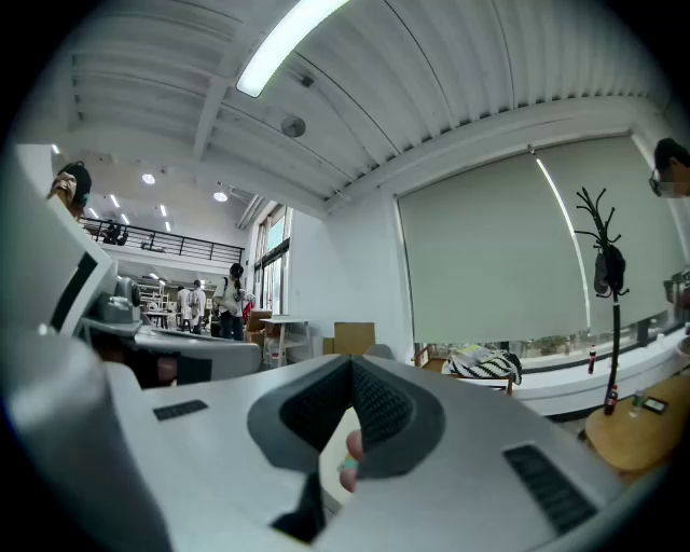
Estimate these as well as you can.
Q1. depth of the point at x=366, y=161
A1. about 1827 mm

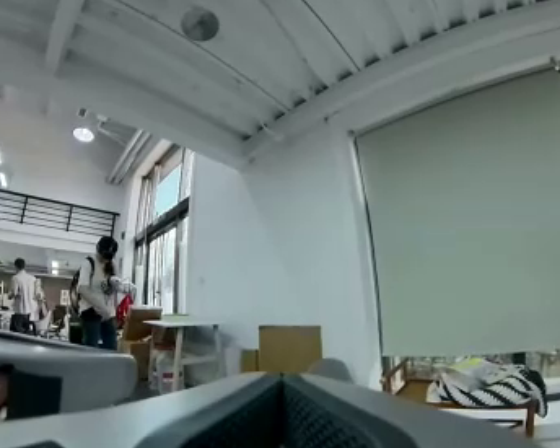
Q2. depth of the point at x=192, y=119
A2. about 2211 mm

